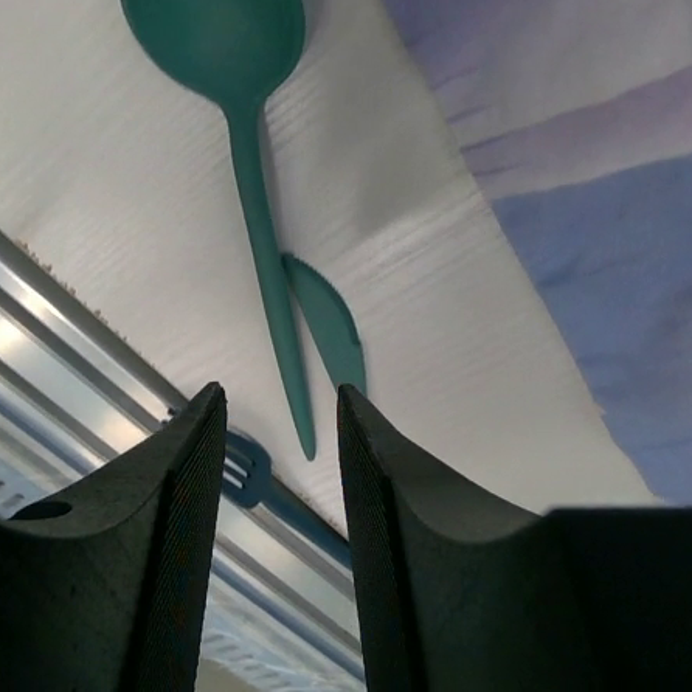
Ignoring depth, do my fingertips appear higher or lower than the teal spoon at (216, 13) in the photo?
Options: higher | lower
lower

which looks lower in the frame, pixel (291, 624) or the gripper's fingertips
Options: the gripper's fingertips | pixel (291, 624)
pixel (291, 624)

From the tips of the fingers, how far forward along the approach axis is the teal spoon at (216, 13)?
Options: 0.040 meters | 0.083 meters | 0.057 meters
0.057 meters

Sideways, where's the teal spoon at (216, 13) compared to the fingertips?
0.014 meters to the left

